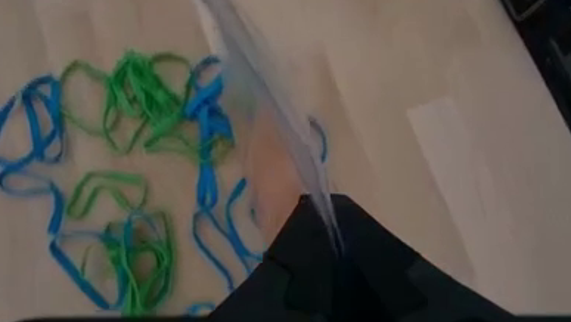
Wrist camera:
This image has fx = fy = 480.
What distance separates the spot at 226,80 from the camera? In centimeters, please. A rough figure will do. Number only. 38
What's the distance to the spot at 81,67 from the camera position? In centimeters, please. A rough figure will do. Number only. 39
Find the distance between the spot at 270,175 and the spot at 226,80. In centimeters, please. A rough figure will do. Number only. 9
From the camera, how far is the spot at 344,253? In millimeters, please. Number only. 84
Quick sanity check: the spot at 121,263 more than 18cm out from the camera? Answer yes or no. Yes.
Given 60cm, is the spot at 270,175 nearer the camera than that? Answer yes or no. Yes.
